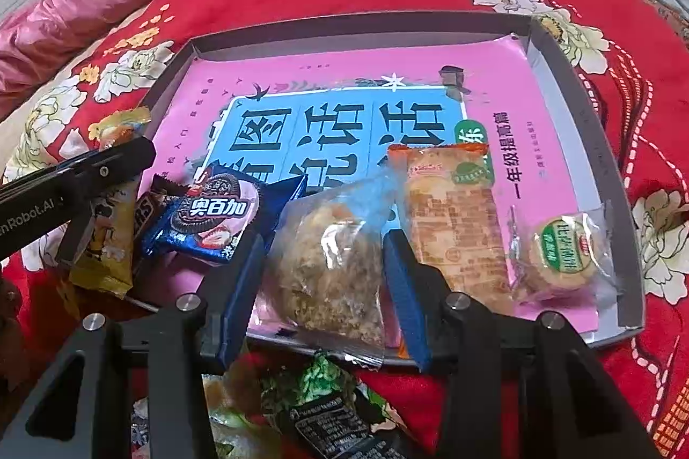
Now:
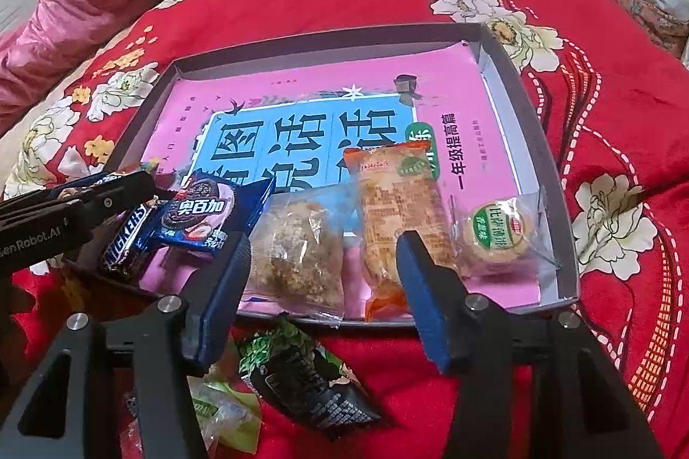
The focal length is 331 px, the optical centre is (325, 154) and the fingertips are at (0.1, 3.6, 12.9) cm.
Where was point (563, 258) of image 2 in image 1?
[628, 283]
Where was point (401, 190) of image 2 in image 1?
[455, 200]
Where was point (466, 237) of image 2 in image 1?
[533, 258]
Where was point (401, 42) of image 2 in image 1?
[445, 30]
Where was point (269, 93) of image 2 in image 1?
[297, 78]
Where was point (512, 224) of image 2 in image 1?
[580, 244]
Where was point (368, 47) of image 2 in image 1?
[410, 33]
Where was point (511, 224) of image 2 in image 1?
[579, 244]
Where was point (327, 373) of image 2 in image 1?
[370, 416]
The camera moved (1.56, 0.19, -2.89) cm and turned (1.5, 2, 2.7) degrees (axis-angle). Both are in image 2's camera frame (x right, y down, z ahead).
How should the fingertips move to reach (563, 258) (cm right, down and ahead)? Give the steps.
Match in image 1: (628, 283)
Lens distortion: too large to triangulate
Estimated depth ≈ 11.7 cm
Right of the camera ≈ 10.9 cm
Down from the camera ≈ 4.8 cm
From the fingertips = (right, down, depth) − fingertips = (10.9, 4.8, 11.7) − (0.1, 3.6, 12.9) = (10.8, 1.2, -1.2) cm
Between the fingers? no
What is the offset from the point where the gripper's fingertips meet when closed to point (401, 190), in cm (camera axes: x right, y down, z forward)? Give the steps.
Match in image 1: (455, 200)
Lens distortion: too large to triangulate
Estimated depth ≈ 16.1 cm
Right of the camera = (x − centre x) × depth / focal length = (401 − 325) × 16.1 / 331 = 3.7 cm
Down from the camera = (y − centre y) × depth / focal length = (190 − 154) × 16.1 / 331 = 1.8 cm
From the fingertips = (right, down, depth) − fingertips = (3.7, 1.8, 16.1) − (0.1, 3.6, 12.9) = (3.6, -1.8, 3.2) cm
Between the fingers? no
